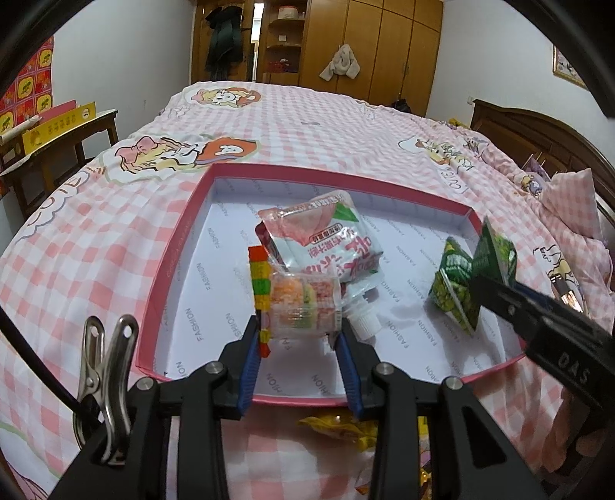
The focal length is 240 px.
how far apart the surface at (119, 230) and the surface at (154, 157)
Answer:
Roughly 262 mm.
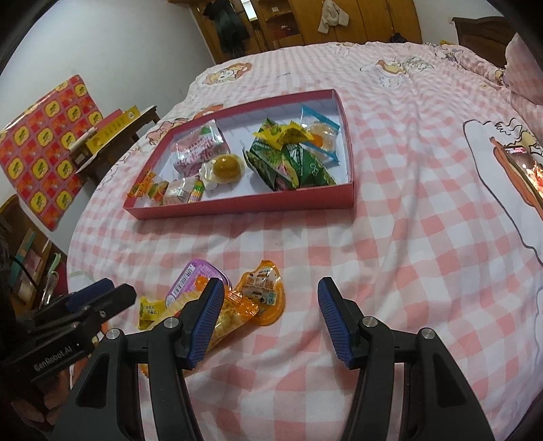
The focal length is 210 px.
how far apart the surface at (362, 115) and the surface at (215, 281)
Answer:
Roughly 264 mm.
